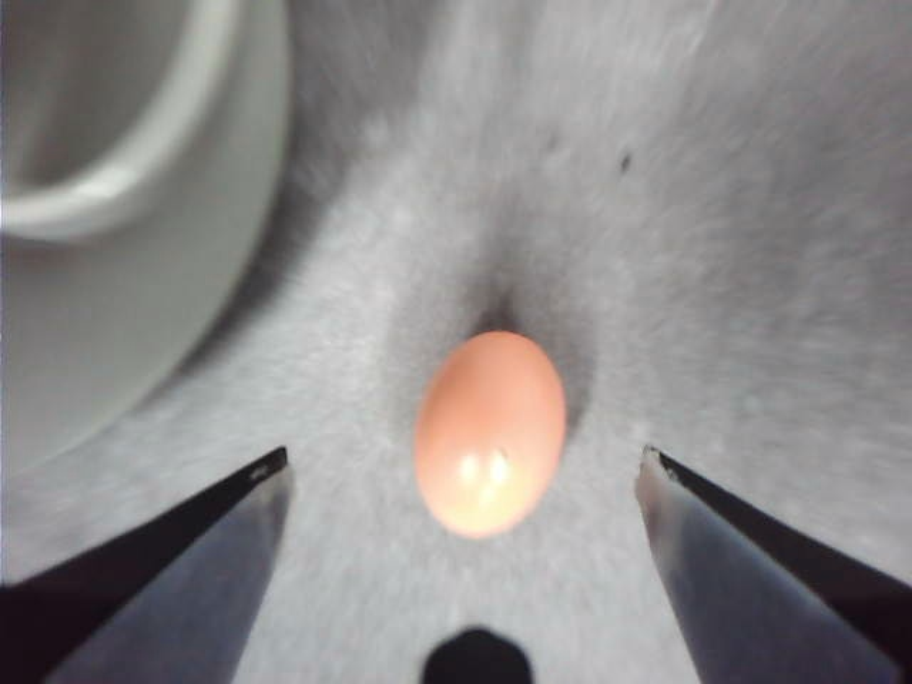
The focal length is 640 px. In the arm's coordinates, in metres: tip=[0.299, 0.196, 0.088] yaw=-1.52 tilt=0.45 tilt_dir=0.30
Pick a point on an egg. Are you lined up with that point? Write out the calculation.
Egg: pixel (492, 416)
Spot straight below the gripper: (483, 444)
Error right in the picture ≈ 0.002 m
Error up in the picture ≈ 0.008 m
Picture right, in the arm's axes = (cos(yaw), sin(yaw)) = (cos(-1.52), sin(-1.52)) = (0.051, -0.999)
Picture up, in the arm's axes = (-sin(yaw), cos(yaw)) = (0.999, 0.051)
Move = error right · picture right + error up · picture up = 0.002 · (0.051, -0.999) + 0.008 · (0.999, 0.051) = (0.008, -0.002) m
Target = tip + move = (0.299, 0.196) + (0.008, -0.002) = (0.307, 0.194) m
Distance to move = √(0.008² + (-0.002)²) = 0.008 m
Lined up (within 0.02 m)? 0.008 < 0.02, so yes
